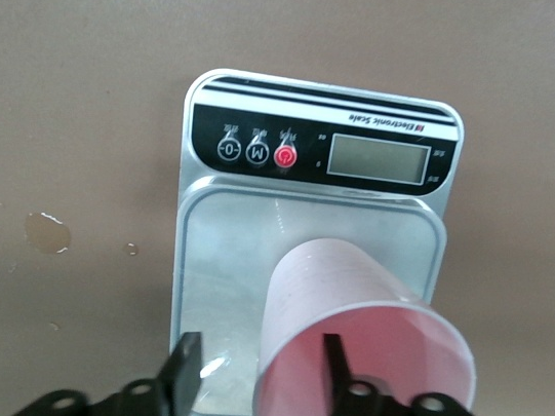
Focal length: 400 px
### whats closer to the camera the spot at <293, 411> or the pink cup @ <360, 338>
the spot at <293, 411>

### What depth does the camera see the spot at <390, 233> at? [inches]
approx. 8.3 inches

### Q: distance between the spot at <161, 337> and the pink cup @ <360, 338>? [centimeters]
approx. 13.4 centimeters

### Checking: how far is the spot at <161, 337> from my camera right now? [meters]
approx. 0.260 meters

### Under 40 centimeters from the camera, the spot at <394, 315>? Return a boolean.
true

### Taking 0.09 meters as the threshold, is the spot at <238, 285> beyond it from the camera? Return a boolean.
true

